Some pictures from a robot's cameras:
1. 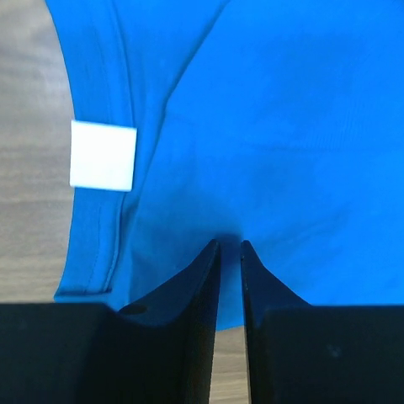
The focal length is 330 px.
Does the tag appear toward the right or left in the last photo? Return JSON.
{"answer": "left"}
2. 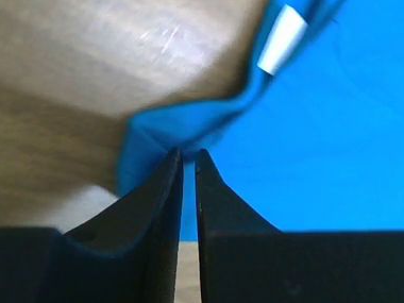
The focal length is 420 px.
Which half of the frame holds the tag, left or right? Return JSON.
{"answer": "right"}
